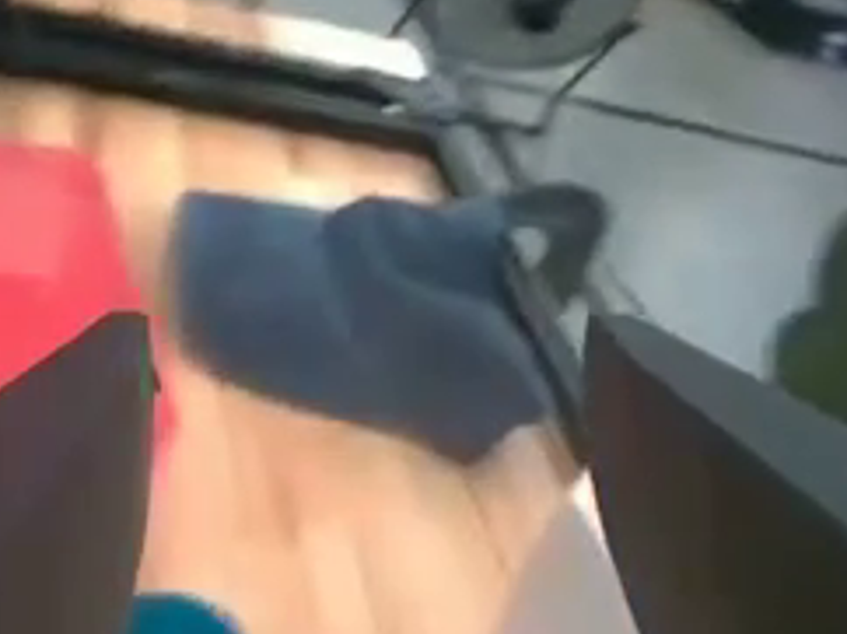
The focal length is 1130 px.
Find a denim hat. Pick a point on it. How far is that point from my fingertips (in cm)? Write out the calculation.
Where the fingertips would meet: at (383, 362), depth ~ 10.9 cm
Denim hat: at (344, 302), depth ~ 54.2 cm
Forward = object depth - fingertip depth = 54.2 - 10.9 = 43.3 cm
Right of the fingertips ~ 2.3 cm
Down from the fingertips ~ 4.5 cm
Total distance = sqrt(forward**2 + right**2 + down**2) = sqrt(43.3**2 + 2.3**2 + 4.5**2) = 43.6 cm
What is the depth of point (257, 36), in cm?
82.6
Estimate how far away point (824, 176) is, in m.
3.33
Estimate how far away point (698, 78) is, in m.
3.68
